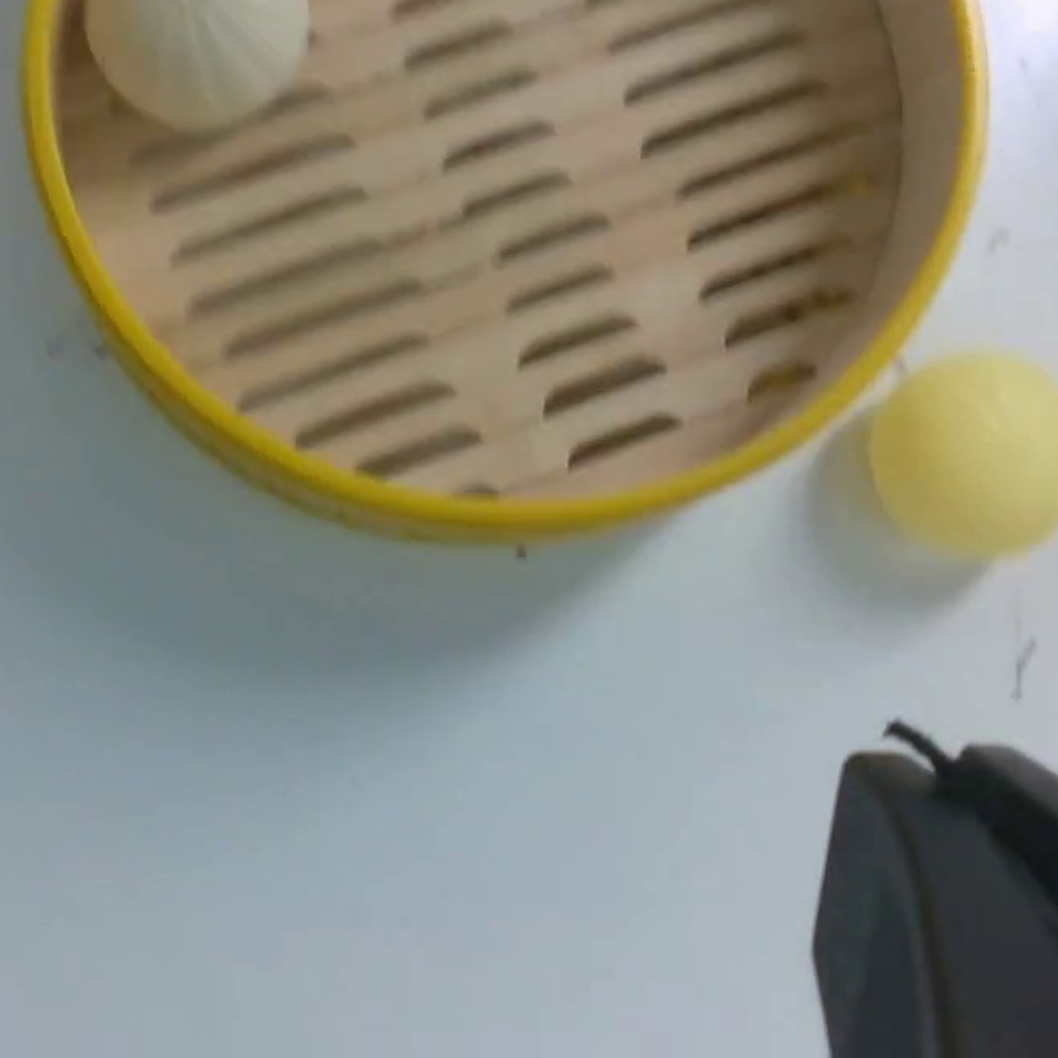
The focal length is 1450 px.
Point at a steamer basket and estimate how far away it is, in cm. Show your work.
Pixel: (527, 281)
Opposite edges: (53, 221), (964, 221)
Size in the image = 964 - 53 = 911 px
Physical size: about 21.0 cm
Distance from the camera = focal length * physical size / size in the image = 1450 * 21.0 / 911 = 33.4 cm
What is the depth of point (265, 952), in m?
0.371
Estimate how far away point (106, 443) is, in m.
0.382
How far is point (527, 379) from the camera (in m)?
0.363
